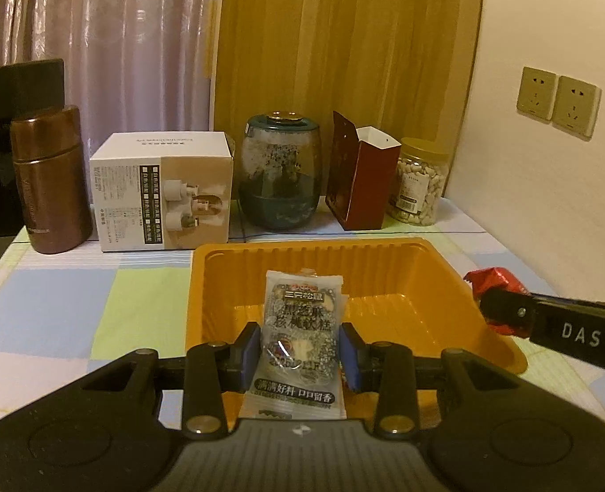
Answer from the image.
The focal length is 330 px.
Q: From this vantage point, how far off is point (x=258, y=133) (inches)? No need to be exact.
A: 17
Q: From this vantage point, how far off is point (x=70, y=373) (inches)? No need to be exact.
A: 9
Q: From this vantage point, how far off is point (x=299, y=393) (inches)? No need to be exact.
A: 5
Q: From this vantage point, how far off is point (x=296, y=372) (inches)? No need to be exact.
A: 6
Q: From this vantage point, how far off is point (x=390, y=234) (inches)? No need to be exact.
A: 21
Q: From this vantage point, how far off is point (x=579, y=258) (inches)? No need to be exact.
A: 15
